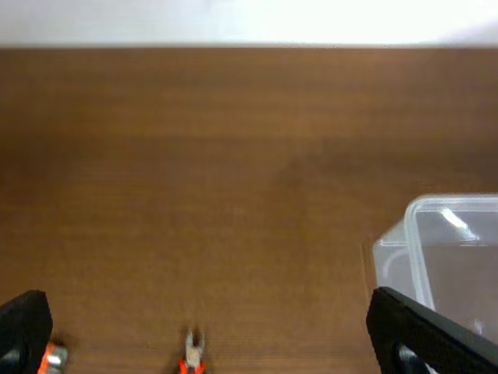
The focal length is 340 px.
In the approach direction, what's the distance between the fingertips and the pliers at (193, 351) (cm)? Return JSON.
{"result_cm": 14}
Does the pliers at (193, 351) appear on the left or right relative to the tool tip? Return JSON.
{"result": "left"}
